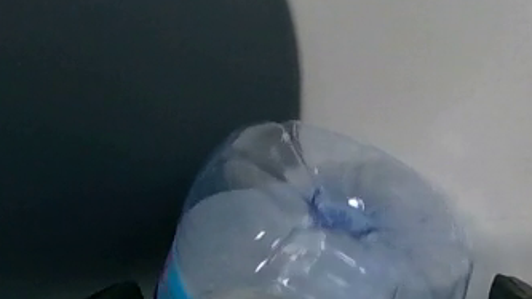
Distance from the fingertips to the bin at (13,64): 79 mm.
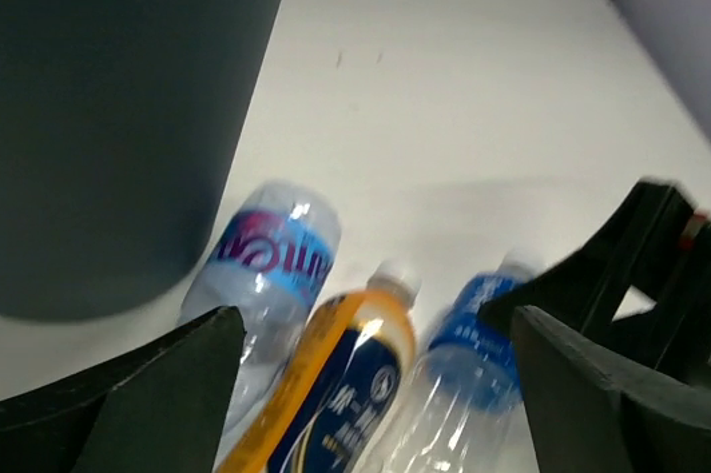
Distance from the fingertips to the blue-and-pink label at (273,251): 131 mm.
